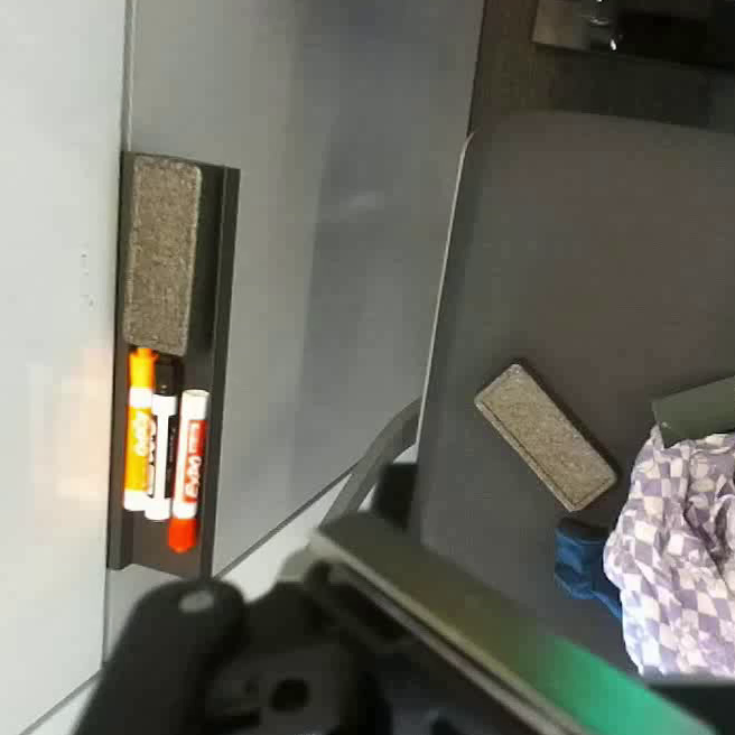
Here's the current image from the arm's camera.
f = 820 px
To get the grey eraser out of the picture by the shortest sideways route, do I slide it left or right?
right
If the grey eraser is towed to the right on screen, is it being pulled toward the dark tag located at (716, 406)?
yes
Which image half, left or right, should the arm drop a lid in so it is on the other side from the dark tag located at (716, 406)?
left
